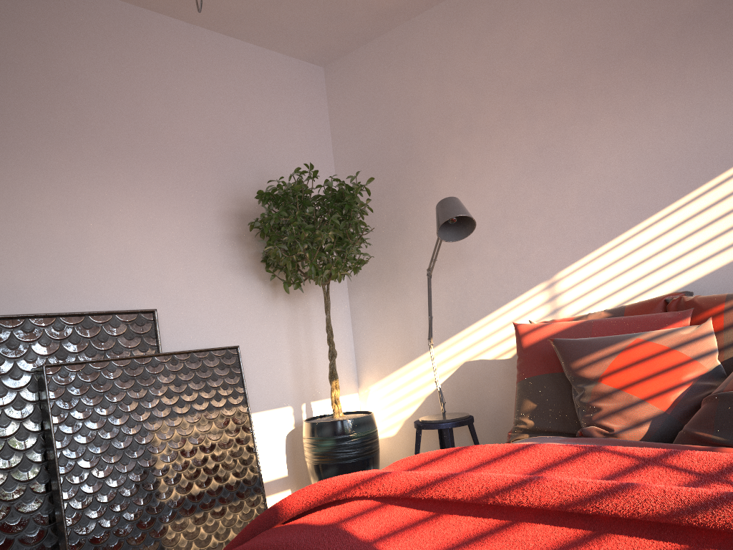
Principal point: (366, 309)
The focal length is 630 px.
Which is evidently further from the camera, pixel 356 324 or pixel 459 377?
pixel 356 324

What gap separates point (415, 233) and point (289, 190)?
2.97ft

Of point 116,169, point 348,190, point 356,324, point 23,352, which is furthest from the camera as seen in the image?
point 356,324

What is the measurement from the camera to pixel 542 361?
269cm

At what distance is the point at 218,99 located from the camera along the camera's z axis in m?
3.78

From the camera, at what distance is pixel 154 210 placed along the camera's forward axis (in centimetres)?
339

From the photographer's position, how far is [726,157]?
2778 mm

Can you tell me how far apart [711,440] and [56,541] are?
8.45 ft

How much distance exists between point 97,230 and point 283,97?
1626 millimetres

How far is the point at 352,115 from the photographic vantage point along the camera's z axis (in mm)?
4302

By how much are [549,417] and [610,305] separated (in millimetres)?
898

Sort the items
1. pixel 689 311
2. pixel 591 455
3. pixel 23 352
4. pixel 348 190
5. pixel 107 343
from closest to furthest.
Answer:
pixel 591 455 < pixel 689 311 < pixel 23 352 < pixel 107 343 < pixel 348 190

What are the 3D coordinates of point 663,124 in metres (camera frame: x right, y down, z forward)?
(1.38, -0.86, 2.95)

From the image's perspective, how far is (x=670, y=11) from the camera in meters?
2.91

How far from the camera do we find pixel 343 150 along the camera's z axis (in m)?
4.37

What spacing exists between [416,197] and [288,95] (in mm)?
1125

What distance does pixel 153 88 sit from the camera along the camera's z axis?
347cm

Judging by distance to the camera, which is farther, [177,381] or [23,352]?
[177,381]

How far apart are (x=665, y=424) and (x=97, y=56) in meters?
3.13

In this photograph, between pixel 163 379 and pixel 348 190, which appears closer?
pixel 163 379

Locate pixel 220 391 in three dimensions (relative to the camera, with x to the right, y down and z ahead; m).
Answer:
(-0.77, 0.43, 3.34)

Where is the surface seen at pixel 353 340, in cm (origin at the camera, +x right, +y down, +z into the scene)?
(-9, 21, 437)

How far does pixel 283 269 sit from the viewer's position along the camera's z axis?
3701 millimetres
